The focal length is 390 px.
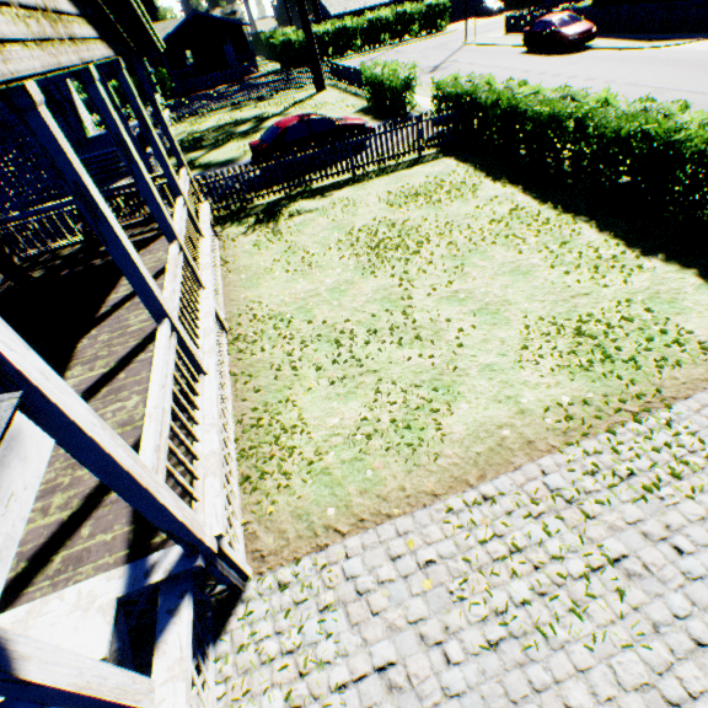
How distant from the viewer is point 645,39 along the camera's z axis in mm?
21031

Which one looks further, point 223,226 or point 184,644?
point 223,226

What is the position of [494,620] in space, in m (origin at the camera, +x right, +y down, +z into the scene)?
(1.34, 2.52, 3.69)

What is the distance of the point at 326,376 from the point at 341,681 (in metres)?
4.01

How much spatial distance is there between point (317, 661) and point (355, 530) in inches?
49.8

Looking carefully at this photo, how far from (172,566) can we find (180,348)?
2608mm

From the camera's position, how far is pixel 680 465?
438cm

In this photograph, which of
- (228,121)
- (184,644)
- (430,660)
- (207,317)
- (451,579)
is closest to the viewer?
(184,644)

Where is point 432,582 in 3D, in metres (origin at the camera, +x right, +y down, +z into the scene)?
(0.81, 2.35, 4.03)

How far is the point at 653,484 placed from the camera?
426 centimetres

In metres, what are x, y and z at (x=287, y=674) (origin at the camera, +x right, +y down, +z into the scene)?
(-0.63, 3.02, 3.73)

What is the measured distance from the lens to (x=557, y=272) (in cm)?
748

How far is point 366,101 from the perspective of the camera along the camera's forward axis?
2225 centimetres

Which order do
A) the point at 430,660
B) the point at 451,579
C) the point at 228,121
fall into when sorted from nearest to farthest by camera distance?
the point at 430,660, the point at 451,579, the point at 228,121

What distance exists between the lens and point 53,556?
158 inches

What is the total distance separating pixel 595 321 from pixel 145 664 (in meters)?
7.40

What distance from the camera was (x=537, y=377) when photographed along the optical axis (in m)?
5.70

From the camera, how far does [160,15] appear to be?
197ft

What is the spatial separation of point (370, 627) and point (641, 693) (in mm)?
2290

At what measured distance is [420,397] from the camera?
5813 millimetres

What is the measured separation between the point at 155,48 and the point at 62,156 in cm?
771

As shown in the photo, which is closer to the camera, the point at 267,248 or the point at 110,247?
the point at 110,247

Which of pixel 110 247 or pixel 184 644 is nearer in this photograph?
pixel 184 644
